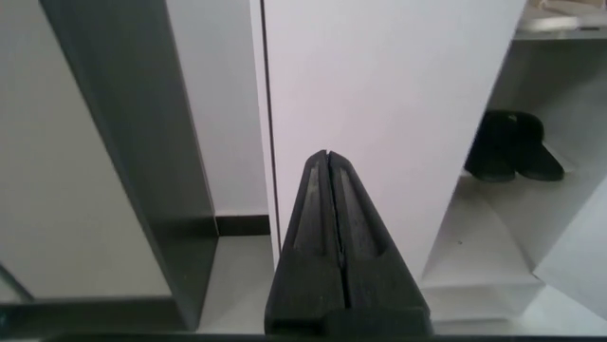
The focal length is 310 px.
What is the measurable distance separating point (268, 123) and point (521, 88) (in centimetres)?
52.2

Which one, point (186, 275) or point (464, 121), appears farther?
point (186, 275)

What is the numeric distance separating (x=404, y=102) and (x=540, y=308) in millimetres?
590

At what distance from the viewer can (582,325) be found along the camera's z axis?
2.011 feet

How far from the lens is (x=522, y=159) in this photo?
469mm

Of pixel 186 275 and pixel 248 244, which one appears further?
pixel 248 244

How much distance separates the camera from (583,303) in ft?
1.639

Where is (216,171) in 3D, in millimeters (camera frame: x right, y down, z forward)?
(-181, -7, 689)

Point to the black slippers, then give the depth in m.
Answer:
[513, 147], 0.492 m

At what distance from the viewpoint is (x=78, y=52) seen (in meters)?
0.291

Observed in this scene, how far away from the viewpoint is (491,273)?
0.563m

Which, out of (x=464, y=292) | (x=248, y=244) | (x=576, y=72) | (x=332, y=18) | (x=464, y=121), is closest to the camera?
(x=332, y=18)

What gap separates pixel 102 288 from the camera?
1.660 feet

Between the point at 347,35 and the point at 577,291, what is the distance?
54.6 cm

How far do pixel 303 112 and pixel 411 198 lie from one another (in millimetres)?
187

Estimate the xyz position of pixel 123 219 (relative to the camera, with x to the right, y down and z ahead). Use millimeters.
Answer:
(-228, 58, 411)

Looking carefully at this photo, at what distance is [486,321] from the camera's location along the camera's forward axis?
2.059ft

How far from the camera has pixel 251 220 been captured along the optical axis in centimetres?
77.5
